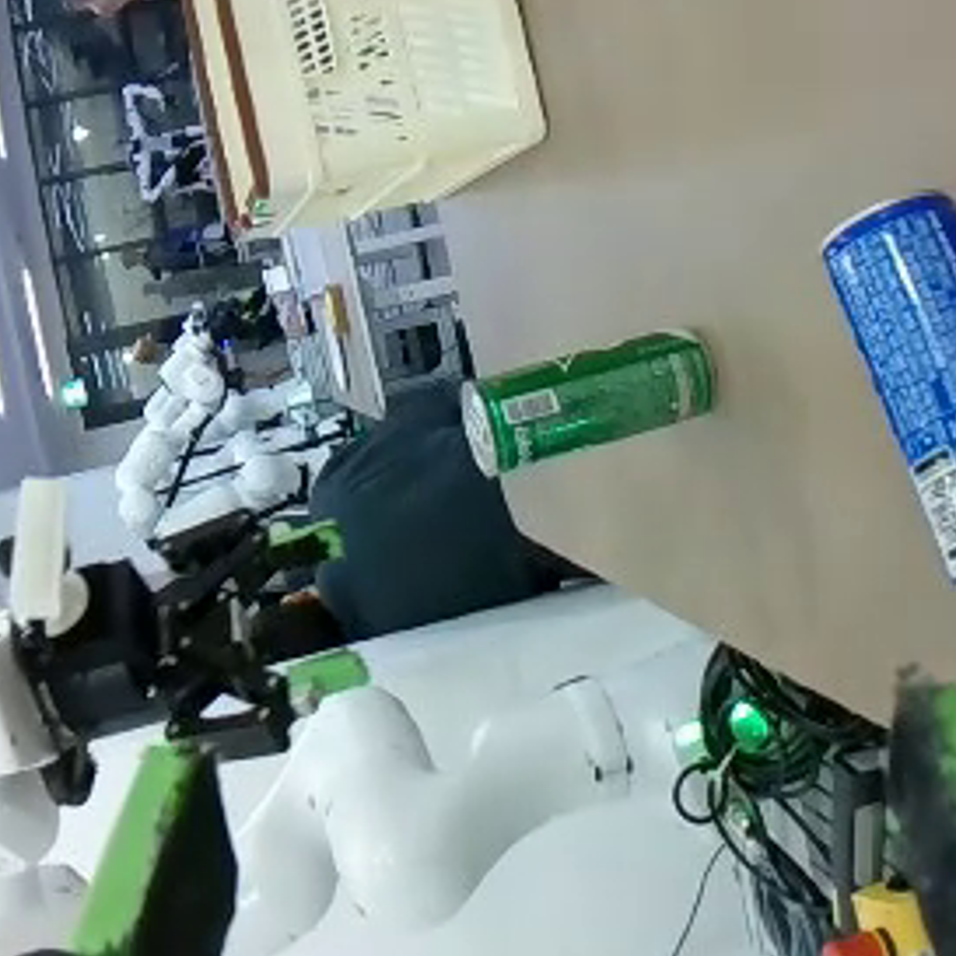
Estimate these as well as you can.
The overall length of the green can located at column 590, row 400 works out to 14.0 centimetres.
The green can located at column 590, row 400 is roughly 4.9 centimetres across.
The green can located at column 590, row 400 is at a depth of 68.0 centimetres.
